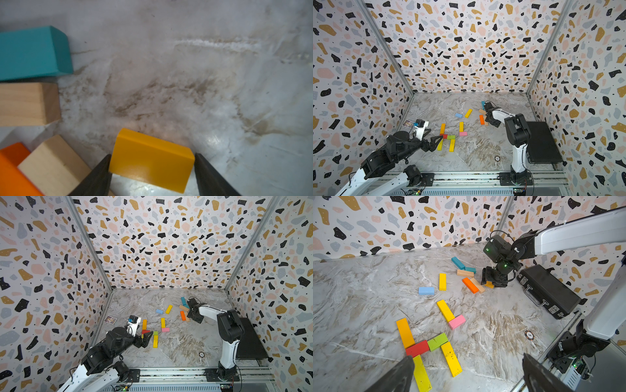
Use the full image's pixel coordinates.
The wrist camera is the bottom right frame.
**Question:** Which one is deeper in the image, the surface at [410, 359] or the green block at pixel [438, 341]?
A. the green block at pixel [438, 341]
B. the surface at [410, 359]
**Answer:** A

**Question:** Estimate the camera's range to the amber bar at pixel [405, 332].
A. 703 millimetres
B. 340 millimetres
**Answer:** B

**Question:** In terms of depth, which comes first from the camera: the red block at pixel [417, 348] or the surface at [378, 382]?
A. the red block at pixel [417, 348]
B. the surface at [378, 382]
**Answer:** B

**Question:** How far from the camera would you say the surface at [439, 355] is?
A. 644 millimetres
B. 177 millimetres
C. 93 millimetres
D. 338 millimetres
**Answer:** D

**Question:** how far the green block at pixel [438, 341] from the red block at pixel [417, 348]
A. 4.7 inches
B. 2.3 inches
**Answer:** B

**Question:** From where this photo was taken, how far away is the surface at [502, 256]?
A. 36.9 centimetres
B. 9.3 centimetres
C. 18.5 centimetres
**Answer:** A

